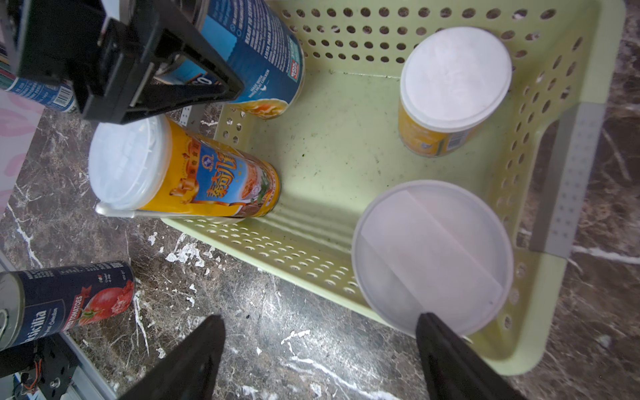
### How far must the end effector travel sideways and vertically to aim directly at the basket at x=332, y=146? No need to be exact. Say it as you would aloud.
Right: fourteen millimetres, up: twenty-six millimetres.

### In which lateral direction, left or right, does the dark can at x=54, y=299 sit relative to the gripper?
Left.

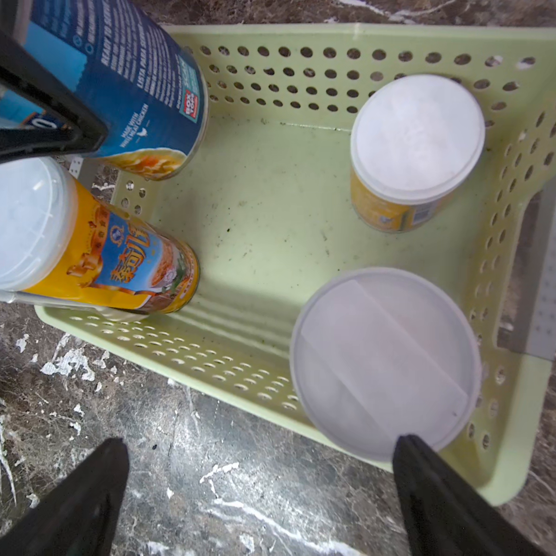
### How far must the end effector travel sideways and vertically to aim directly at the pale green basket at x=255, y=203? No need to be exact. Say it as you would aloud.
Left: three millimetres, up: twenty-one millimetres.

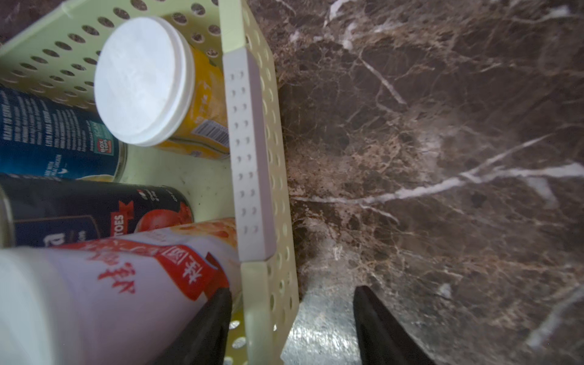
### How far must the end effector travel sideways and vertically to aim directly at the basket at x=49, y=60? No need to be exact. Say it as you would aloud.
Left: one hundred eighty-three millimetres, up: ninety-six millimetres.

